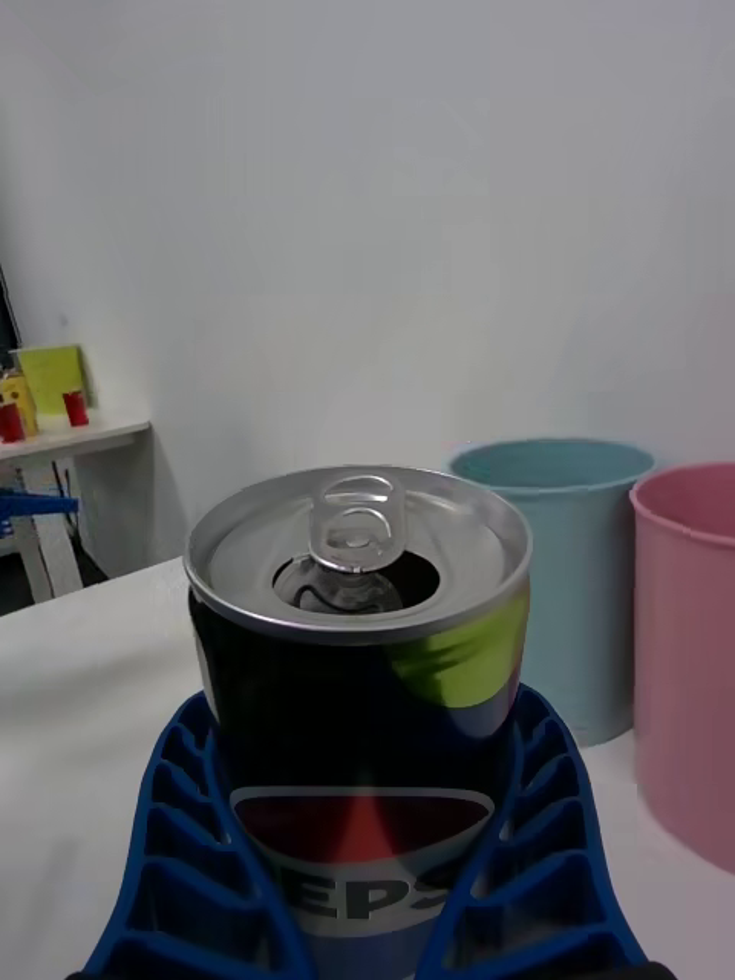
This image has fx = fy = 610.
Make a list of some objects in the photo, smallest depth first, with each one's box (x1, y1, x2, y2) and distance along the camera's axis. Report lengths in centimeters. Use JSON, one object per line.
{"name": "pink plastic bin", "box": [631, 462, 735, 871], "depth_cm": 33.4}
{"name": "light blue plastic bin", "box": [452, 439, 654, 744], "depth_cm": 41.0}
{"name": "red cup", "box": [63, 390, 89, 427], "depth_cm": 159.4}

